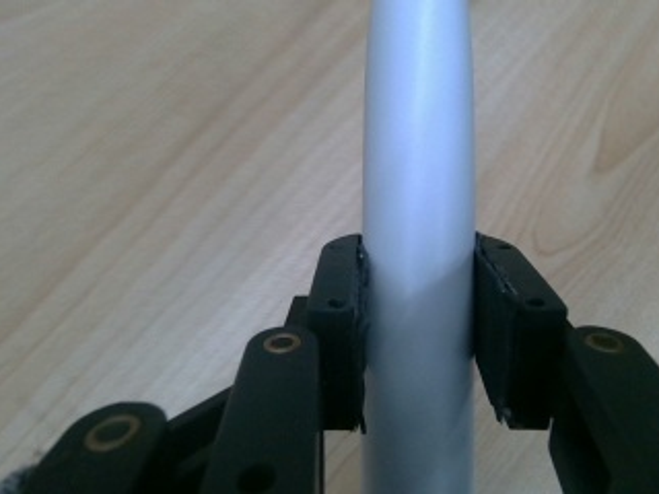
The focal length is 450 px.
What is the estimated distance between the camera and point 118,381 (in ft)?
0.541

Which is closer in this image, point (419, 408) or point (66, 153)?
point (419, 408)

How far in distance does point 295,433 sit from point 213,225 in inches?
5.09

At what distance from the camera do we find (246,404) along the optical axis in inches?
2.38

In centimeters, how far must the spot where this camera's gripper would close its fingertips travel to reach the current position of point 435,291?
2.1

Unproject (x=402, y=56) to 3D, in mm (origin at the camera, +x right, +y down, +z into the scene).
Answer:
(16, -41, 95)

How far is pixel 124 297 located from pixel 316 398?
132mm

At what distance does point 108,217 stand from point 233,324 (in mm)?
64

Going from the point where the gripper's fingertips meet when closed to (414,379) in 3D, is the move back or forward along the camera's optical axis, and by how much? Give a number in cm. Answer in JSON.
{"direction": "back", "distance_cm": 2.1}

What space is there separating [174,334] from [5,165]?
9.5cm

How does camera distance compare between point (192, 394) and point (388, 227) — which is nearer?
point (388, 227)

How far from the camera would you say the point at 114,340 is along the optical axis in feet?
0.551

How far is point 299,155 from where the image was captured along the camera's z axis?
0.177 metres

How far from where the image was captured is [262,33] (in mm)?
188

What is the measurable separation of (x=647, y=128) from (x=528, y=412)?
0.510 ft

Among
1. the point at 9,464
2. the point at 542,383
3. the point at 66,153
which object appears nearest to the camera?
the point at 542,383

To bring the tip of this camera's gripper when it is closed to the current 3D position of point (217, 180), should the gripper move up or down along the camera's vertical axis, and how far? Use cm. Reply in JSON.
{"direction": "up", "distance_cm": 3.2}

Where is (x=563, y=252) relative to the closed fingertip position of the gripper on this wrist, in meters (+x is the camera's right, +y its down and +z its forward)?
(0.070, -0.004, 0.053)

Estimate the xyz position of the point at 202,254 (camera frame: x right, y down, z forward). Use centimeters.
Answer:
(-4.7, 0.3, 17.2)

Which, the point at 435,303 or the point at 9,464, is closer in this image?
the point at 435,303

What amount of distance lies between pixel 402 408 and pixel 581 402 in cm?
3.9

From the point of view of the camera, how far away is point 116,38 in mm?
191

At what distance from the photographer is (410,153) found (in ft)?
0.304

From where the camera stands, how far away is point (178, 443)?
0.214 feet

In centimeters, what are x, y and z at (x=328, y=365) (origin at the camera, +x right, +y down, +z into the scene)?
(0.0, 2.0, 7.7)

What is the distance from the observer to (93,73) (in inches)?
7.42

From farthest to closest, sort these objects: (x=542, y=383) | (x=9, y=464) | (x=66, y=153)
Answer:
1. (x=66, y=153)
2. (x=9, y=464)
3. (x=542, y=383)
